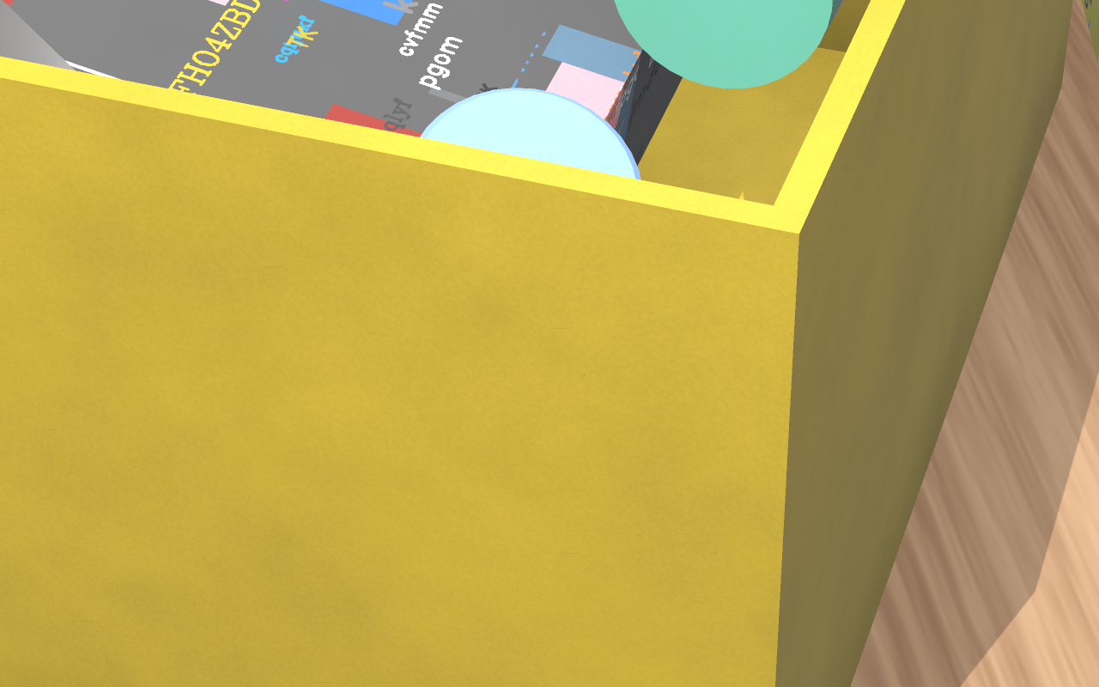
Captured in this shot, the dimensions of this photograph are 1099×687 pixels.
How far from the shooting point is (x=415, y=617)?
459 millimetres

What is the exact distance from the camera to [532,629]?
45.0 centimetres

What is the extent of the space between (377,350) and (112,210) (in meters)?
0.05

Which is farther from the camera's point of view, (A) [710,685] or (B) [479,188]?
(A) [710,685]

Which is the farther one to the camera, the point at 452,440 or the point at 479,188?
the point at 452,440

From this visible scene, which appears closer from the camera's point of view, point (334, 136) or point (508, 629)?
point (334, 136)

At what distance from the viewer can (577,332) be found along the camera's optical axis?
401mm

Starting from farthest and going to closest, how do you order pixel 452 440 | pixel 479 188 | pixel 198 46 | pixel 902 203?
pixel 198 46, pixel 902 203, pixel 452 440, pixel 479 188

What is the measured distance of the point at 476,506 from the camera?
435 mm

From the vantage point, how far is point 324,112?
54.0 centimetres

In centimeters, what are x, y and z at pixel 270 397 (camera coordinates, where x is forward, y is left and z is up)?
(43.5, 4.8, -0.9)

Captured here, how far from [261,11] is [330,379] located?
157mm

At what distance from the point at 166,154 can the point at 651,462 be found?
0.306ft

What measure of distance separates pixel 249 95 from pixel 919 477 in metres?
0.17

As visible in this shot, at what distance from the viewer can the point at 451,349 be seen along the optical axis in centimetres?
41.3

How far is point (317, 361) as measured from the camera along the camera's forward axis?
42.6cm

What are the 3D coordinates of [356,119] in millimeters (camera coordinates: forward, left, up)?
(539, 41, 48)

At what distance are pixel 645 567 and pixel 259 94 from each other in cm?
16.4

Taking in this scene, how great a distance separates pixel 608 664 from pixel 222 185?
0.11 meters

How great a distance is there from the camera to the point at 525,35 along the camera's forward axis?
22.24 inches

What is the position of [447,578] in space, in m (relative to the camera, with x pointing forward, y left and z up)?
(0.449, 0.018, -0.042)

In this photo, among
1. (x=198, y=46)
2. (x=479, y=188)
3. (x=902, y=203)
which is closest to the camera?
(x=479, y=188)

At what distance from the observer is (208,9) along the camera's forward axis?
21.97 inches
